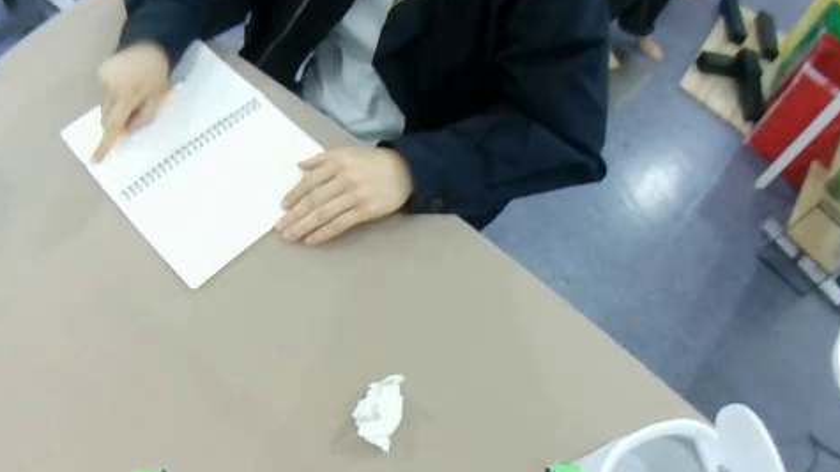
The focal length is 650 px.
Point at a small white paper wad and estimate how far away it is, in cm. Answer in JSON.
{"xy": [375, 414], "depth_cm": 58.3}
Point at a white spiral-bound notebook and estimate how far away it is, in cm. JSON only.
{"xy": [198, 179], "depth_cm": 65.9}
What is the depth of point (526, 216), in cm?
174.3
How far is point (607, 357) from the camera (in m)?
0.64
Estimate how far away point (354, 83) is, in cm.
83.0
